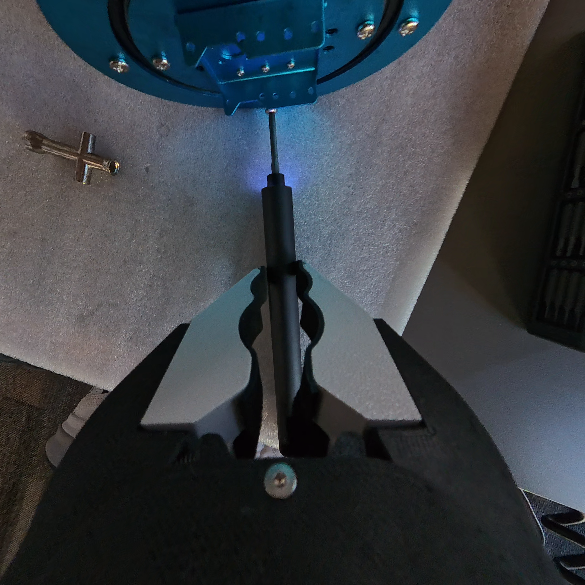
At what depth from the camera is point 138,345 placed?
165 millimetres

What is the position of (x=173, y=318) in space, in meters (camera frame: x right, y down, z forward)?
(-0.073, 0.016, 0.163)

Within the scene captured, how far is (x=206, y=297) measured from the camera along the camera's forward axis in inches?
6.35

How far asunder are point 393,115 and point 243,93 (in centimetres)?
8.5

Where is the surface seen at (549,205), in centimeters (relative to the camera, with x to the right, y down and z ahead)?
(14.7, -5.0, 16.0)

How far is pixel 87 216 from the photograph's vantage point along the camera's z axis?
0.15 m

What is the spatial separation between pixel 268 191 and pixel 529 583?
0.472 feet

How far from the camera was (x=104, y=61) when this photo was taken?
9.3 cm

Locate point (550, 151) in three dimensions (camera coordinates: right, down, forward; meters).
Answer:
(0.144, -0.079, 0.157)

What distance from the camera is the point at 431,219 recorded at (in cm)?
15.9

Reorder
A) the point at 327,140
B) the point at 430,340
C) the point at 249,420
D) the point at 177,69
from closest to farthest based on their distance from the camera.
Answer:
the point at 249,420, the point at 177,69, the point at 327,140, the point at 430,340

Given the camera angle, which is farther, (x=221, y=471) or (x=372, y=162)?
(x=372, y=162)

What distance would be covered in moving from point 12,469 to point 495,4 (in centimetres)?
158.6

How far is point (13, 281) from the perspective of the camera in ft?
0.52

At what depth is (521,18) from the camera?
0.14 m

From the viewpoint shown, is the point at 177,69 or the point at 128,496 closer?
the point at 128,496

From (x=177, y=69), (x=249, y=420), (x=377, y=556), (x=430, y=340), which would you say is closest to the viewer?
(x=377, y=556)

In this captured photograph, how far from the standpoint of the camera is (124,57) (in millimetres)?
91

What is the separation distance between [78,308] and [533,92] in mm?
288

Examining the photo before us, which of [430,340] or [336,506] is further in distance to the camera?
[430,340]

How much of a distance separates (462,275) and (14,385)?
4.400ft

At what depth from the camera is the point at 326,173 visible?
0.15m
